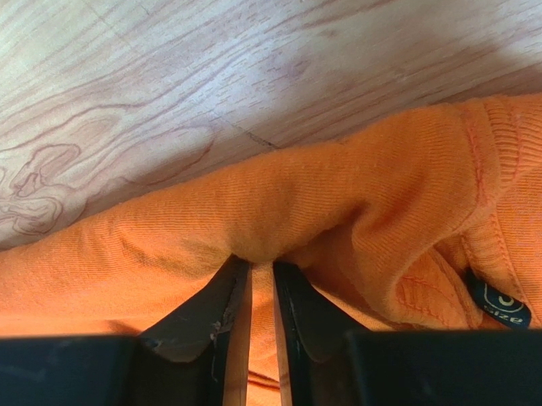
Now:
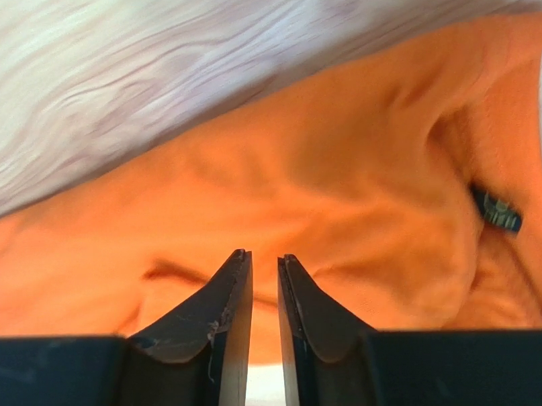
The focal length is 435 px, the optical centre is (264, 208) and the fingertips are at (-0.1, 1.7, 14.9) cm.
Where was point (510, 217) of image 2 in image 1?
[517, 313]
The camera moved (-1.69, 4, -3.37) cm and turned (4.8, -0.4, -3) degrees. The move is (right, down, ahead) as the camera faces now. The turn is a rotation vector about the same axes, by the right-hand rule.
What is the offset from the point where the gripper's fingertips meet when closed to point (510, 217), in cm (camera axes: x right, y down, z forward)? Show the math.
Same point in image 1: (517, 313)
Lens distortion: small
With the camera's turn undone = (517, 313) rotated by (-4.8, 0.4, 3) degrees = (521, 367)
Shift in y = 367 − 217 = 150 px
Pixels from centre = 367 − 208 = 159 px
Depth = (focal length × move down − pixels from centre × move ahead) ÷ shift = (435 × 4 − 159 × (-3.37)) ÷ 150 = (1740 − (-535.83)) ÷ 150 = 2275.83 ÷ 150 = 15.2 cm
Right of the camera = (x − centre x) × depth ÷ focal length = (510 − 264) × 15.2 ÷ 435 = 8.6 cm
Down from the camera = (y − centre y) × depth ÷ focal length = (217 − 208) × 15.2 ÷ 435 = 0.3 cm
Offset = (right, down, depth) − fingertips = (8.6, 0.3, 15.2) − (-0.1, 1.7, 14.9) = (8.7, -1.4, 0.3) cm
Is that point where the fingertips would close? no
